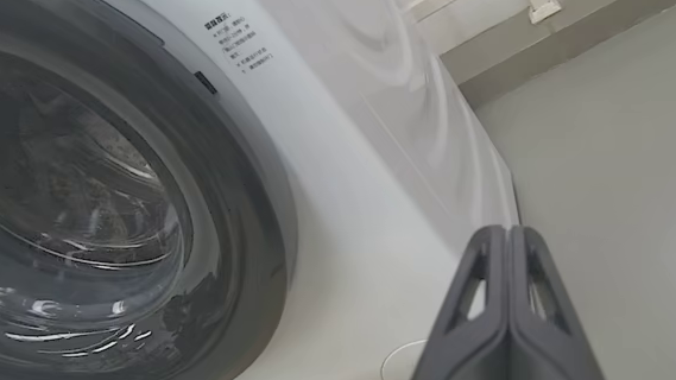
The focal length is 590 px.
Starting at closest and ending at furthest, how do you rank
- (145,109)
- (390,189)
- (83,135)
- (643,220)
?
(145,109) < (390,189) < (83,135) < (643,220)

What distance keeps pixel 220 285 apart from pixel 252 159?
5.37 inches

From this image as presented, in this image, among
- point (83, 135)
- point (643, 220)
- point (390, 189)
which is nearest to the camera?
point (390, 189)

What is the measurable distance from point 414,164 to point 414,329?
0.559 ft

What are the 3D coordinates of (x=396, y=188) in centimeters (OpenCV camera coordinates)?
(4.9, -0.1, 50.1)

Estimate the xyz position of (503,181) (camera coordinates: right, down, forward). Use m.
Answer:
(0.230, -0.011, 0.801)

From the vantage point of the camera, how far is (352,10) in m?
0.580

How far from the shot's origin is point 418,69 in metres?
0.686

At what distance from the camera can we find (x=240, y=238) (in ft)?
1.632

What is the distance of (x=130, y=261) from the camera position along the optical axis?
65.2cm

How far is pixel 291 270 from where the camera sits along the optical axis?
1.757ft

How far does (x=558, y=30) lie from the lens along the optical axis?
1083mm

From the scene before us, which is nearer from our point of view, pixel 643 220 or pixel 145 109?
pixel 145 109

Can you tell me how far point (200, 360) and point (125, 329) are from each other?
8.7cm

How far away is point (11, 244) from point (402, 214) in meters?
0.423

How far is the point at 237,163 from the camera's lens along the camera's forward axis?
45.4cm

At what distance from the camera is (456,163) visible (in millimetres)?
653

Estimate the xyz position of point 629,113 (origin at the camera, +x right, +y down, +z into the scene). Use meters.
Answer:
(0.467, -0.122, 0.866)

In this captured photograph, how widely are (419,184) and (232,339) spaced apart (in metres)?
0.215

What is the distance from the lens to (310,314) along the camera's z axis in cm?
59.9

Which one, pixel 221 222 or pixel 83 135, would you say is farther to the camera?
pixel 83 135

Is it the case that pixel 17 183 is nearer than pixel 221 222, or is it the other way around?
pixel 221 222

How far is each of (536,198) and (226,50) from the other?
22.61 inches
